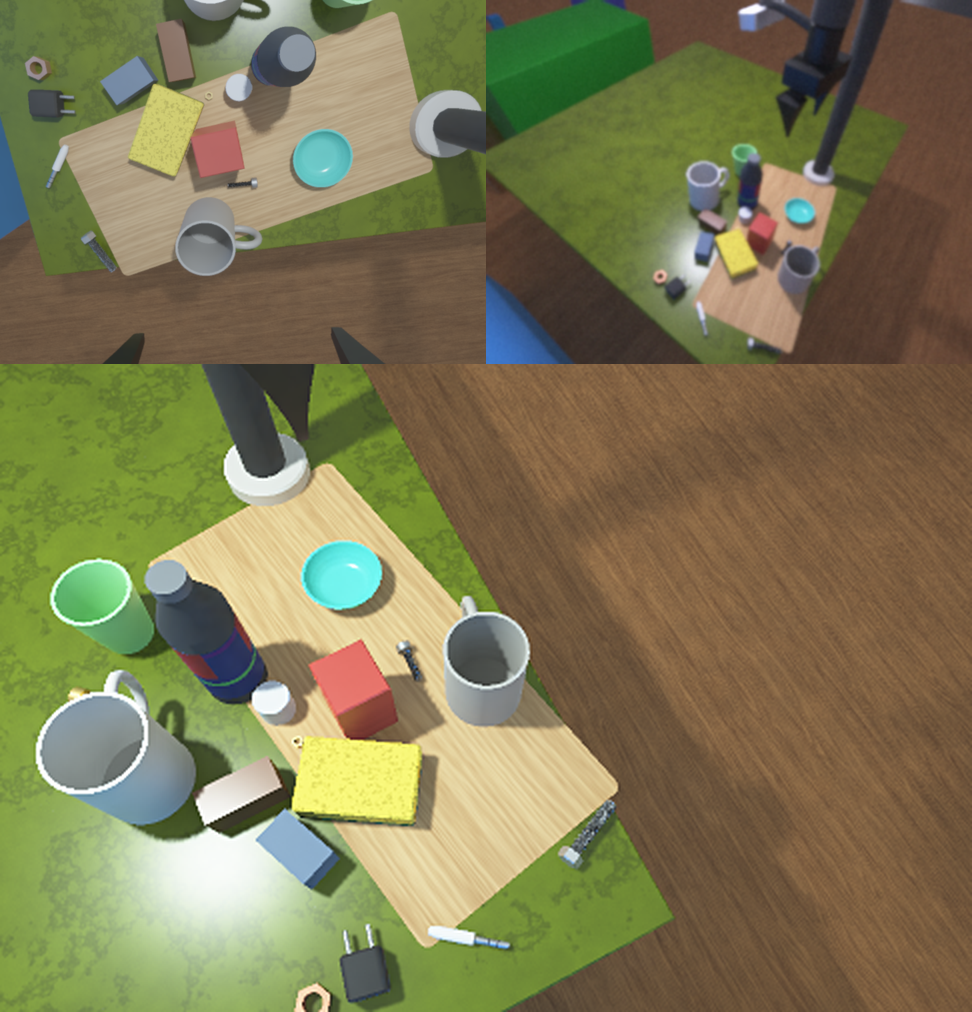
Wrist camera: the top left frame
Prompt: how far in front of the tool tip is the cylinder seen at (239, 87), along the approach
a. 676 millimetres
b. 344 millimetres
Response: b

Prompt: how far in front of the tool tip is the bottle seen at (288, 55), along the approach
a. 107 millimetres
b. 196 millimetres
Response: b

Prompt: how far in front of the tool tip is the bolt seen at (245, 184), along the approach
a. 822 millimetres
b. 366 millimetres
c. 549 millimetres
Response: b

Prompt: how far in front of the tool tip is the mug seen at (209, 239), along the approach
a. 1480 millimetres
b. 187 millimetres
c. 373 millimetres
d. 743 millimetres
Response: c

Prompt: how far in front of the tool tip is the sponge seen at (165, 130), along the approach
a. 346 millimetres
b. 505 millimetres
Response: a

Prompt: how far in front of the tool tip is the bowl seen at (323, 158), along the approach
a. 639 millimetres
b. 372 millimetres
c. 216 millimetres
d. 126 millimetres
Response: b

